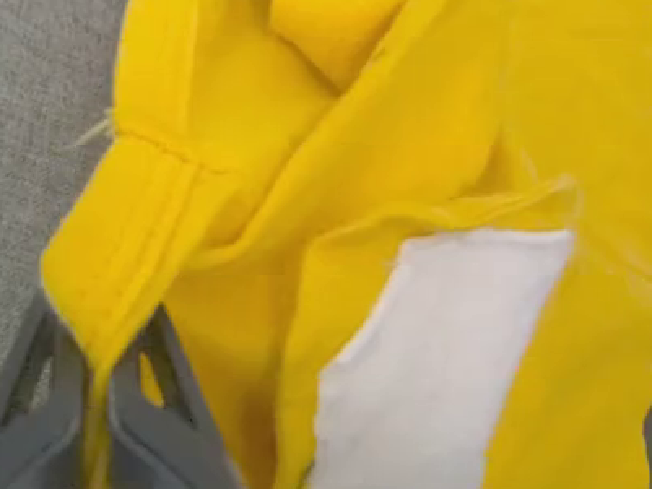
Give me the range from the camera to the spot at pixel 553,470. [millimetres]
Roughly 225 mm.

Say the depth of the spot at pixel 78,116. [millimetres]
It's roughly 155 mm from the lens.

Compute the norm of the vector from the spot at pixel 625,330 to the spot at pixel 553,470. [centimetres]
4.5 cm or so.

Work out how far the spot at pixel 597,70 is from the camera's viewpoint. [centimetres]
Estimated at 27.3 cm.

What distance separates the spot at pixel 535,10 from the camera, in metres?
Looks like 0.255 m.

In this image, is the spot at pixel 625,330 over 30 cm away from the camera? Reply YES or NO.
NO

